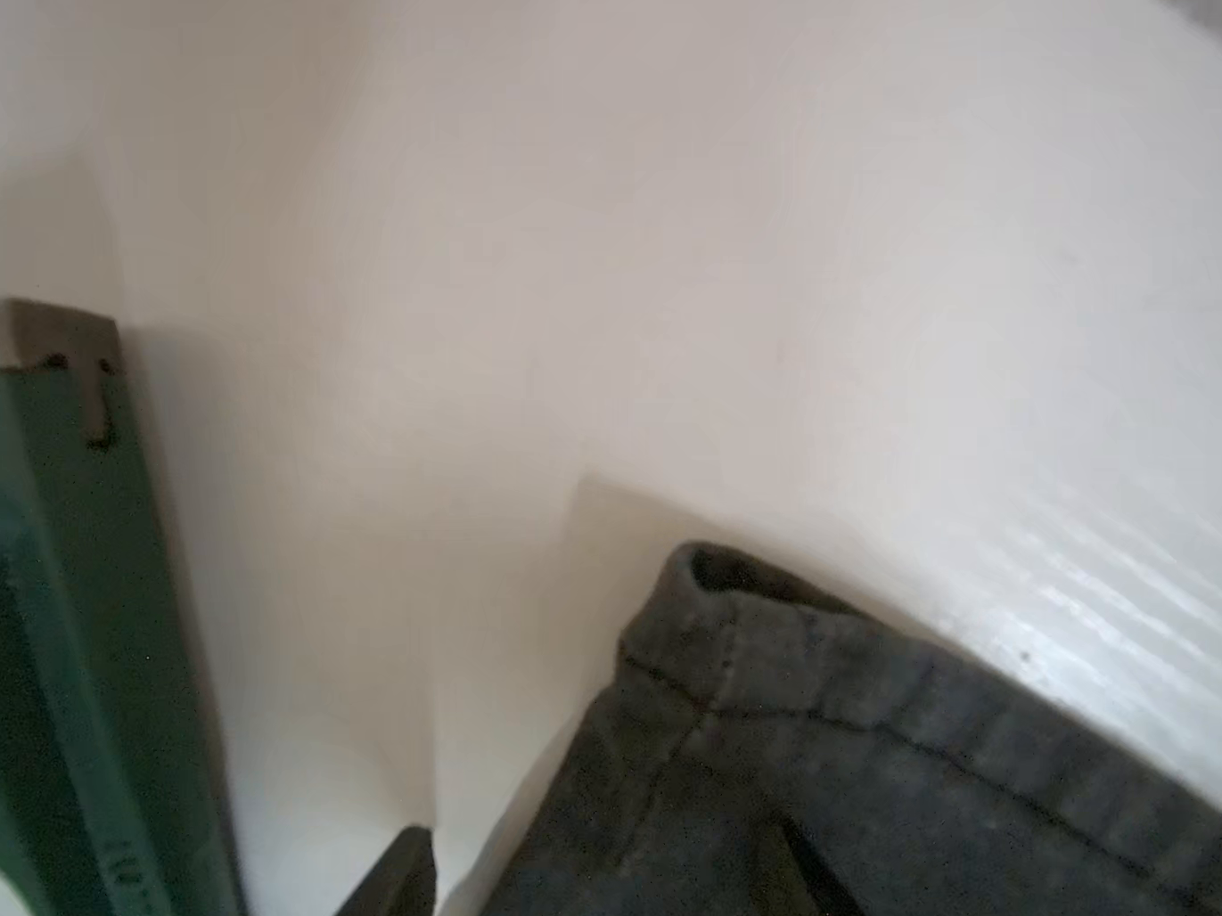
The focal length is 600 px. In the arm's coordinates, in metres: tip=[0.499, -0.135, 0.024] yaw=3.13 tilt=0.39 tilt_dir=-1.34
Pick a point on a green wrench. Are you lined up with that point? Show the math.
Green wrench: at (27, 647)
Spot straight below the gripper: (585, 854)
Error right in the picture ~ -0.075 m
Error up in the picture ~ 0.035 m
Picture right, in the arm's axes = (cos(yaw), sin(yaw)) = (cos(3.13), sin(3.13)) = (-1.000, 0.012)
Picture up, in the arm's axes = (-sin(yaw), cos(yaw)) = (-0.012, -1.000)
Move = error right * picture right + error up * picture up = -0.075 * (-1.000, 0.012) + 0.035 * (-0.012, -1.000) = (0.075, -0.036) m
Goal = tip + move = (0.499, -0.135) + (0.075, -0.036) = (0.574, -0.171) m
Distance to move = sqrt(0.075**2 + (-0.036)**2) = 0.083 m
Lined up (within 0.02 m)? 0.083 >= 0.02, so no
